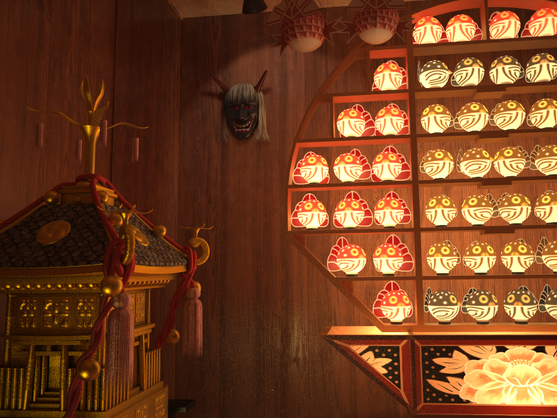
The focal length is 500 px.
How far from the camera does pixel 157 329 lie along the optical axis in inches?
109

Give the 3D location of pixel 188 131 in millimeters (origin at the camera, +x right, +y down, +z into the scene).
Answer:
(-566, -487, 3171)

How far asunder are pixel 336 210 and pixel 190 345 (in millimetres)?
972

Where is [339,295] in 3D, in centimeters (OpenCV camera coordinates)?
(36, 50, 288)

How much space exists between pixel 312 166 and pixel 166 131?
3.50 ft

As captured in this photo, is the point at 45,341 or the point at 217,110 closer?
the point at 45,341

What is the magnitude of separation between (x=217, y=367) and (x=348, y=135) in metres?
1.58

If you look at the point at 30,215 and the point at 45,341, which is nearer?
the point at 45,341

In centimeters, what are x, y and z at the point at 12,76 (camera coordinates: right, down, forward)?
(-89, -44, 172)

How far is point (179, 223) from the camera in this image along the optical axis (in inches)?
122

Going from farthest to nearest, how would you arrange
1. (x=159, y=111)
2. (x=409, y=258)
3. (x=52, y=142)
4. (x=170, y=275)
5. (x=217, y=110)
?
(x=217, y=110) > (x=159, y=111) > (x=409, y=258) > (x=52, y=142) > (x=170, y=275)

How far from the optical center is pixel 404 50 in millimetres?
2372

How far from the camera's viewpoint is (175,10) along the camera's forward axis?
3.16 meters

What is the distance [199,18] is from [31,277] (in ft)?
7.79

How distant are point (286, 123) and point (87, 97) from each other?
161 centimetres

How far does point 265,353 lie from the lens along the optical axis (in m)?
2.92

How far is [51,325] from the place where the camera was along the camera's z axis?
140 cm

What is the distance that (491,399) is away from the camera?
77.9 inches

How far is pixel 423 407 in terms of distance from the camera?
2.02 meters

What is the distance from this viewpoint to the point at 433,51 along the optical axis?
2378 millimetres

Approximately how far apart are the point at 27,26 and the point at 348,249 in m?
1.54

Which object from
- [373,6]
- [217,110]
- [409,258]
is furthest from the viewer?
[217,110]

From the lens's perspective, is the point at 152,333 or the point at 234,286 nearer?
the point at 152,333
